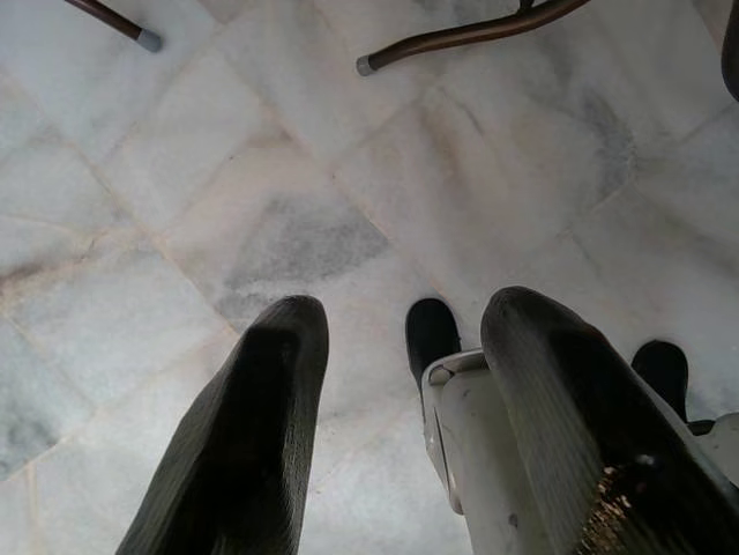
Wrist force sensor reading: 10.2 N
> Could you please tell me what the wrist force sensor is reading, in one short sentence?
The wrist force sensor is reading 10.2 N.
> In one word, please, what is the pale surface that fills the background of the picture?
Floor
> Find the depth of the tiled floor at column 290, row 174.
The depth is 0.693 m.
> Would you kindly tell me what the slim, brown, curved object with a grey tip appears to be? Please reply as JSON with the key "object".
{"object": "furniture leg"}
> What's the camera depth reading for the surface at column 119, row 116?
0.716 m from the camera.
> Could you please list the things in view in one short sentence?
I can see two dark gripper fingers, a pale tiled floor, brown furniture legs with grey tips, two black rounded objects that look like shoe tips, and some off-white parts.
